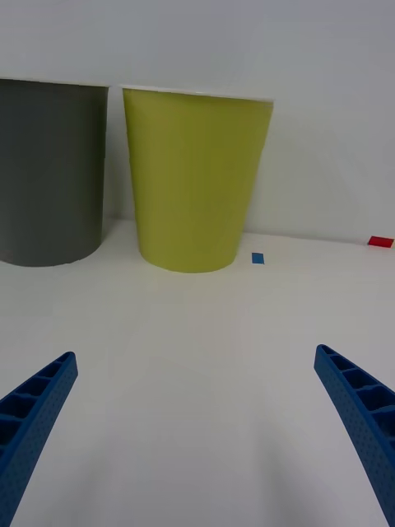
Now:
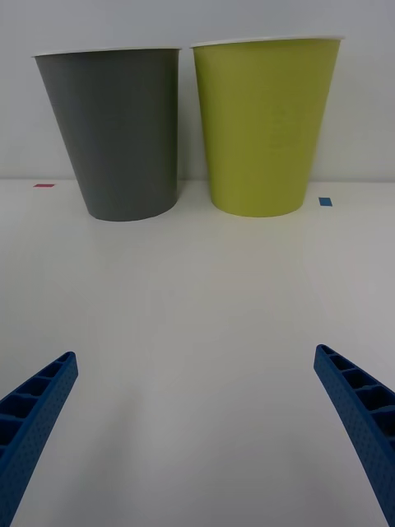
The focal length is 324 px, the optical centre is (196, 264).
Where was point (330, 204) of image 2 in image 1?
[262, 262]
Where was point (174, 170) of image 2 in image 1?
[100, 213]
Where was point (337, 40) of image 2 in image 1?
[271, 104]
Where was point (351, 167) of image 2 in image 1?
[286, 223]
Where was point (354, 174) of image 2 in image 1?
[289, 230]
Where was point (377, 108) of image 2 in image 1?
[311, 169]
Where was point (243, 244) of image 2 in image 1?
[166, 307]
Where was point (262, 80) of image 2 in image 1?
[194, 134]
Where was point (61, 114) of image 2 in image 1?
out of view
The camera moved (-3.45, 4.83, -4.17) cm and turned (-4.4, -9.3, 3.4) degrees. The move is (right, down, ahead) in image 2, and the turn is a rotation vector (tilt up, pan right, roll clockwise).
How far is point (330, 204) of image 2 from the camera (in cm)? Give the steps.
In image 1: (262, 262)
Lens distortion: small
Without the rotation = (262, 262) rotated by (4.4, 9.3, -3.4) degrees = (319, 231)
Shift in y = 231 - 204 = 27 px
Pixels from centre = 231 - 264 = -33 px
Depth = (focal length * move down - pixels from centre * move ahead) / shift = (324 * 4.83 - (-33) * (-4.17)) / 27 = (1564.92 - 137.61) / 27 = 1427.31 / 27 = 52.9 cm
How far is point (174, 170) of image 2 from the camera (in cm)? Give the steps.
In image 1: (100, 213)
Lens distortion: small
Without the rotation = (100, 213) rotated by (4.4, 9.3, -3.4) degrees = (151, 194)
Shift in y = 194 - 170 = 24 px
Pixels from centre = 194 - 264 = -70 px
Depth = (focal length * move down - pixels from centre * move ahead) / shift = (324 * 4.83 - (-70) * (-4.17)) / 24 = (1564.92 - 291.9) / 24 = 1273.02 / 24 = 53.0 cm
